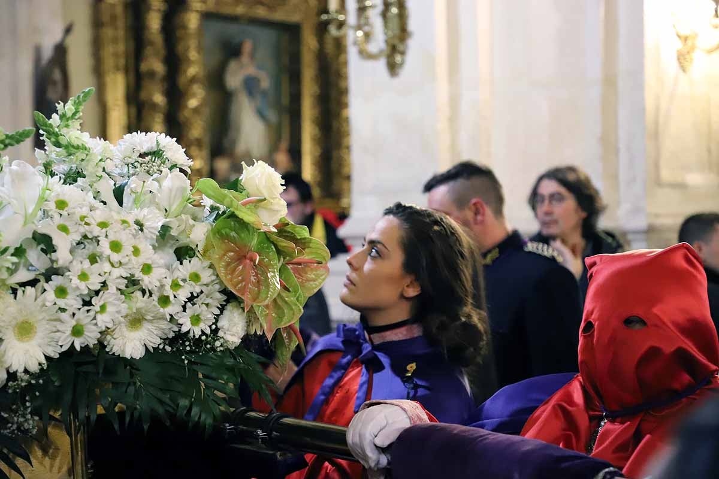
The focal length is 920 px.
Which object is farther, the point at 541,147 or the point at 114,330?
the point at 541,147

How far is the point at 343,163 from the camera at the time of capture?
1070 cm

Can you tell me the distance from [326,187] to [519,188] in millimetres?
5587

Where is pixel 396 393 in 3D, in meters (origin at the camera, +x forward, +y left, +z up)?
(2.54, -0.10, -0.42)

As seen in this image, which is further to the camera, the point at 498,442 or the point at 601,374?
the point at 601,374

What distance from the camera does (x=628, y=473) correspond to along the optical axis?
1.68 meters

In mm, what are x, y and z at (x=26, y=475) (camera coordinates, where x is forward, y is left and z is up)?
(1689, 609, -432)

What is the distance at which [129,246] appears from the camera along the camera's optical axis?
5.21 feet

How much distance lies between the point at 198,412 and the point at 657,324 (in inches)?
34.4

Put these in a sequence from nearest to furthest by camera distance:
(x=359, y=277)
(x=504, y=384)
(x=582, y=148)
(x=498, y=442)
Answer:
(x=498, y=442)
(x=359, y=277)
(x=504, y=384)
(x=582, y=148)

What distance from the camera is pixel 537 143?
5.32 m

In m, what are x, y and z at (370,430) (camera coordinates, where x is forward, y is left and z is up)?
(1.51, -0.02, -0.31)

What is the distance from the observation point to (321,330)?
4.86 metres

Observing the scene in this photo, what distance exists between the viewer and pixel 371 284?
263 centimetres

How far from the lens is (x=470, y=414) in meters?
2.49

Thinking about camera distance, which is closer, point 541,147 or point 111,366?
point 111,366

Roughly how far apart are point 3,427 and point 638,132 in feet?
13.2

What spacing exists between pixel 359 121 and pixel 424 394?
11.8 ft

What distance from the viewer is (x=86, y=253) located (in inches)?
62.1

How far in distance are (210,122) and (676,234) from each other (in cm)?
612

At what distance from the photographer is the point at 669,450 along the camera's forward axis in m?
0.61

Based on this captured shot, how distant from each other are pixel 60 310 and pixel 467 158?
4.19m

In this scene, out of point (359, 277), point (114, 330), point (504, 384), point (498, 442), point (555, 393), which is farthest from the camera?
point (504, 384)
